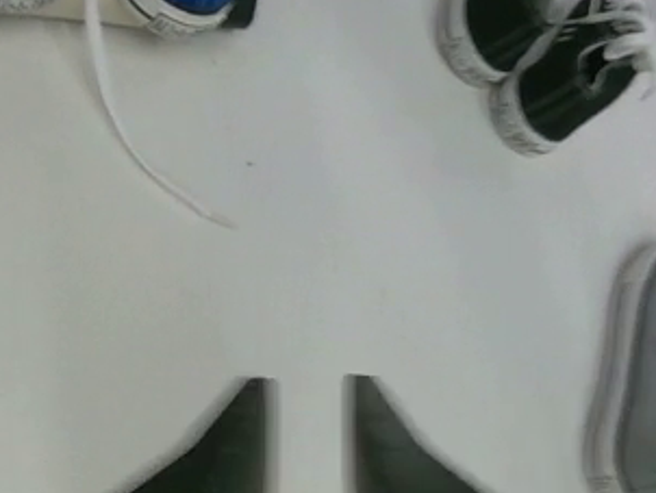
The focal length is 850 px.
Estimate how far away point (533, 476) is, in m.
0.54
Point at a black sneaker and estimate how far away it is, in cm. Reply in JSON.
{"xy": [602, 48], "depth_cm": 63.1}
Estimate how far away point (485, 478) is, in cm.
51.7
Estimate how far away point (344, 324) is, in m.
0.49
